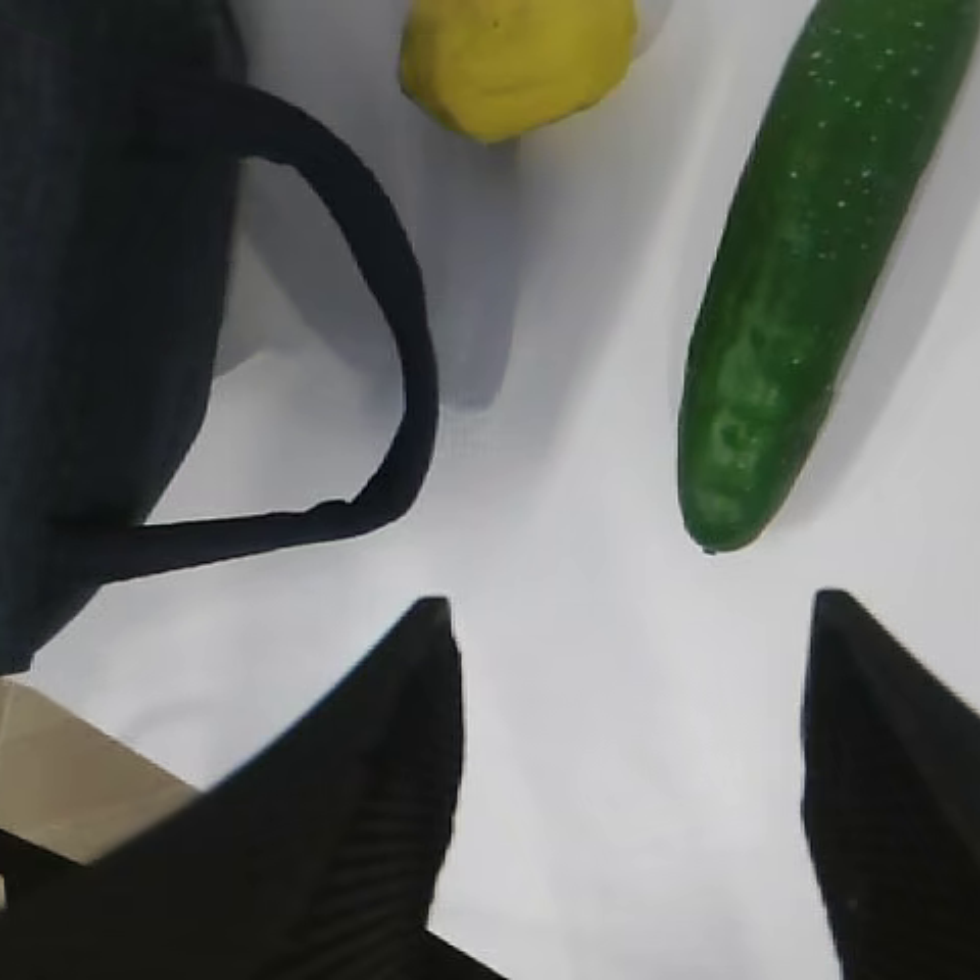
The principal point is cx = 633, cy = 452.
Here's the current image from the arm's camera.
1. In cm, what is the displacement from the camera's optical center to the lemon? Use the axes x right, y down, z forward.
(-3.4, -9.7, 25.5)
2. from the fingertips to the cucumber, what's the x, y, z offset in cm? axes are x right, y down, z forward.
(5.7, -11.3, 11.0)
